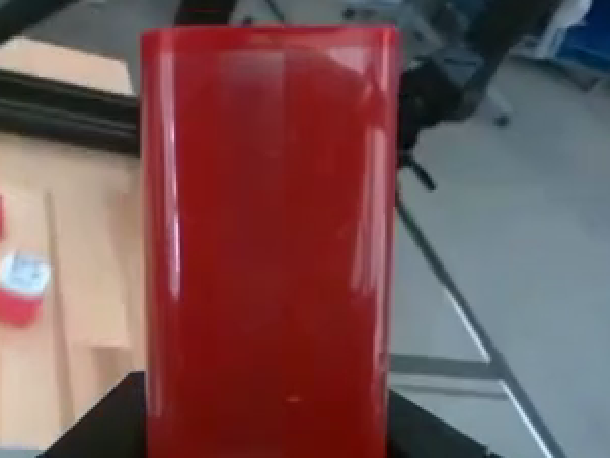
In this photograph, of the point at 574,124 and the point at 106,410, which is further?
the point at 574,124

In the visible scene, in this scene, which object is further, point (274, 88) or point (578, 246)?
point (578, 246)

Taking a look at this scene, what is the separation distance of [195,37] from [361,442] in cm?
5.2

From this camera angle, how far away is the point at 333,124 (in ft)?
0.258

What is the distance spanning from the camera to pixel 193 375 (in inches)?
3.04

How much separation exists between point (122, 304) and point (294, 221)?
398 mm

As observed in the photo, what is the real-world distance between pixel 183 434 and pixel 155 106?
0.130 ft

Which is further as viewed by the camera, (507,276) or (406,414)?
(507,276)

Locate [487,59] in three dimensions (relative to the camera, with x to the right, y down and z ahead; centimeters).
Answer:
(16.4, -15.5, 66.2)

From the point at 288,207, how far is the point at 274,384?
0.021 m

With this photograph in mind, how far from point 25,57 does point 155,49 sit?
2.110 ft

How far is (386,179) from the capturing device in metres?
0.080

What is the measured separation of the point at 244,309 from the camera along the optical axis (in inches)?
3.07

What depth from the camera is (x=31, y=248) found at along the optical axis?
1.487 ft

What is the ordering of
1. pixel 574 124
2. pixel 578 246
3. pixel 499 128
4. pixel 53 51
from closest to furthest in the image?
1. pixel 53 51
2. pixel 578 246
3. pixel 499 128
4. pixel 574 124

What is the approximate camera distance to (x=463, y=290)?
2495mm

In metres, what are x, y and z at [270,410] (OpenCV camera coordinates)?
(-0.004, 0.022, 0.079)

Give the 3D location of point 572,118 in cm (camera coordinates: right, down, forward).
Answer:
(176.6, -72.8, 487.6)

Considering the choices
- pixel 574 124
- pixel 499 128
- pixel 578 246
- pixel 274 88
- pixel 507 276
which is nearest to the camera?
pixel 274 88

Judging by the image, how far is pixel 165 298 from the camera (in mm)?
77

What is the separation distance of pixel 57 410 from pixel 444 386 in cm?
178.5

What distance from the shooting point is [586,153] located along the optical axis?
444.4cm

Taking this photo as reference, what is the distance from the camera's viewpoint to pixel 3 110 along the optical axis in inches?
21.18
